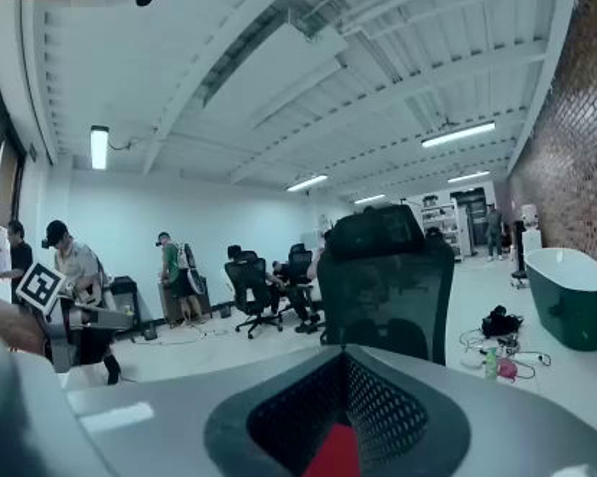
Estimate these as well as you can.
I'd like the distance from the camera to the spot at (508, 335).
About 108 centimeters from the camera.
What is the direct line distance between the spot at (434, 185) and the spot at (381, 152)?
Around 134 centimeters, point to point.
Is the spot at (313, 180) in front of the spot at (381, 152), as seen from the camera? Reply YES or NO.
NO
